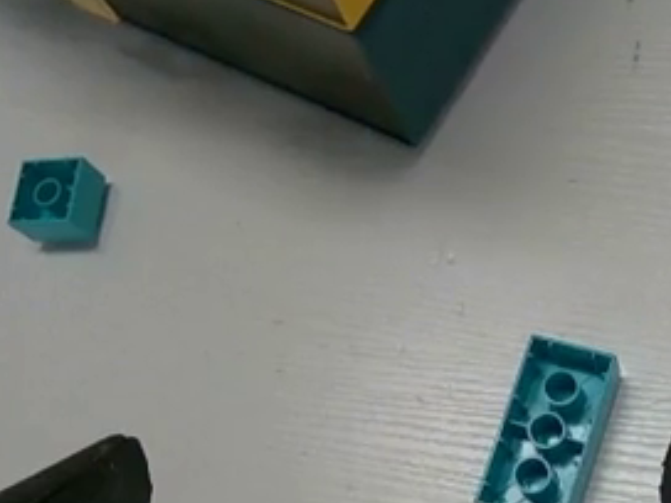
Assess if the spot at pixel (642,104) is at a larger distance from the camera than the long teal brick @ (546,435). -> yes
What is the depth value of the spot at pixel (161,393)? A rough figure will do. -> 41 centimetres
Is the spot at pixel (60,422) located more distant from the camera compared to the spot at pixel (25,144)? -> no
